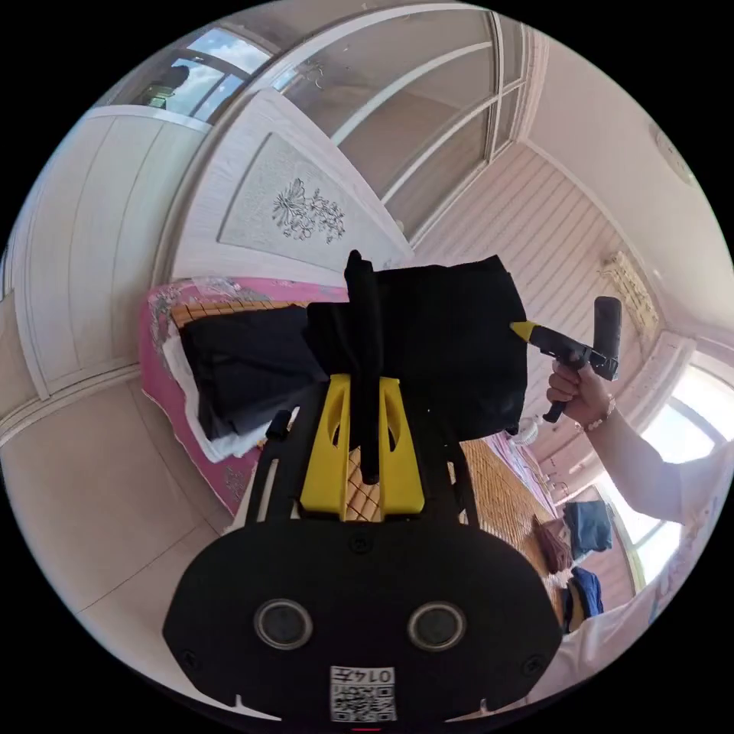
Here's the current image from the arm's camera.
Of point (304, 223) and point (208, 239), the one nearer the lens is point (208, 239).
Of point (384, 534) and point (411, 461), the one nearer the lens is point (384, 534).
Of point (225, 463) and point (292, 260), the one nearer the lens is point (225, 463).
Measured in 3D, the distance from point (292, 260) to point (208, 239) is 32.1 cm.
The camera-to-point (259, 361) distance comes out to 29.8 cm.
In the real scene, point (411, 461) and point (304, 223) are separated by 73.1 cm, point to point.
